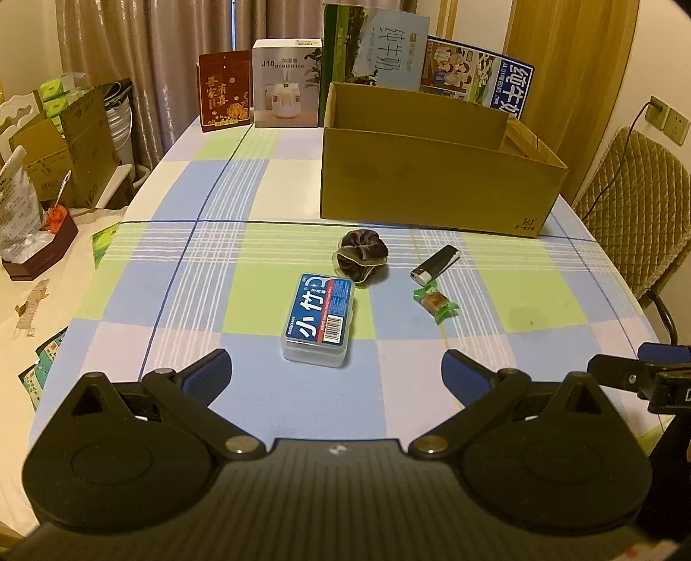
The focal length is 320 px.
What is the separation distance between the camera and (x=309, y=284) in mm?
302

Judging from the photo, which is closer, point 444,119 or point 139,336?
point 139,336

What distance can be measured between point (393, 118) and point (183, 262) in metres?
0.409

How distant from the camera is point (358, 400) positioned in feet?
0.846

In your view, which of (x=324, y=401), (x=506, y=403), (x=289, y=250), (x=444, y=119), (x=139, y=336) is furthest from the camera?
(x=444, y=119)

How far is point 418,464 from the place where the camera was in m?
0.054

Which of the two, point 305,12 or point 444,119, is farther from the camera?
point 305,12

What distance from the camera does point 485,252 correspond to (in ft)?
1.328

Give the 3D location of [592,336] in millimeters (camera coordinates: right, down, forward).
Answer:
(325, 80, 311)

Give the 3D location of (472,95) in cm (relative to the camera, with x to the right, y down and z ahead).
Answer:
(30.6, -40.7, 60.5)

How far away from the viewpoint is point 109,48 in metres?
1.007

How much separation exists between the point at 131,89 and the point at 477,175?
5.186 feet

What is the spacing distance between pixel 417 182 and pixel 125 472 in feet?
1.268

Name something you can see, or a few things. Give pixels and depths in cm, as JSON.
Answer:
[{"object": "open cardboard carton", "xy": [432, 184], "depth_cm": 37.3}, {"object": "toothpick box", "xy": [319, 323], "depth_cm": 27.2}, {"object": "slim black lighter", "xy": [435, 262], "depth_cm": 37.2}]

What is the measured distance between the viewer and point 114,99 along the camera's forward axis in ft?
3.245

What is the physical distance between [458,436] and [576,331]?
1.225 feet

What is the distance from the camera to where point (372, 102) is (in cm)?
48.6

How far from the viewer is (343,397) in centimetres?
25.9
